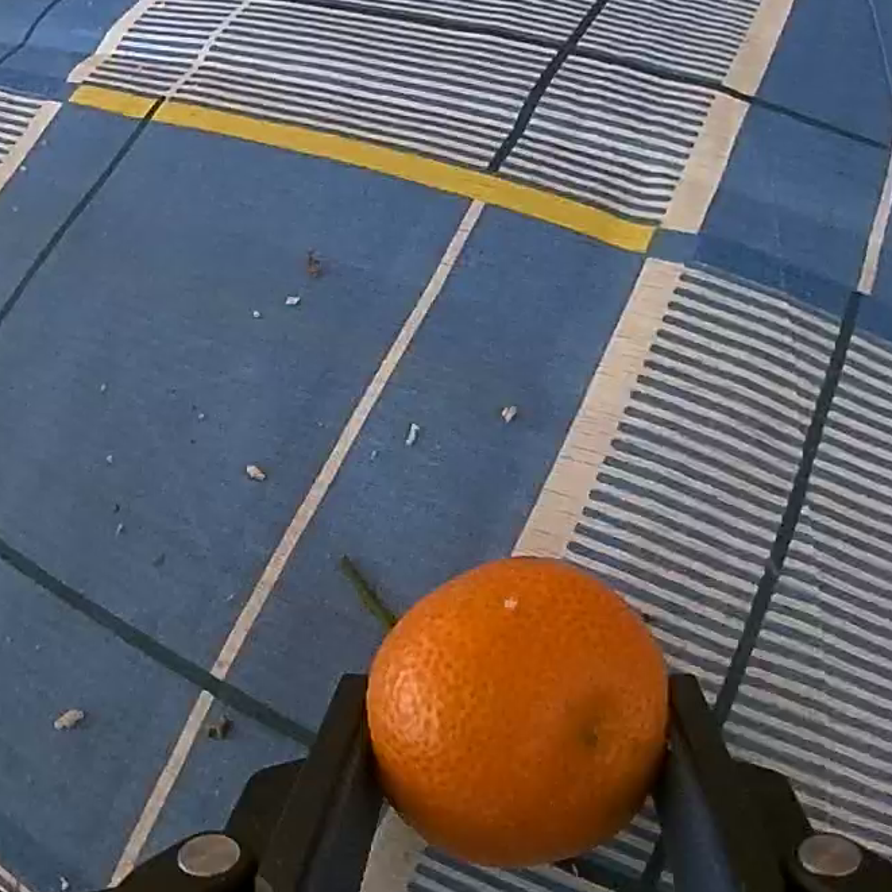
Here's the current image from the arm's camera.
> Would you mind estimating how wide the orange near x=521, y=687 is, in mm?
38
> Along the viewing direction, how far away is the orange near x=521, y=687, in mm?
96
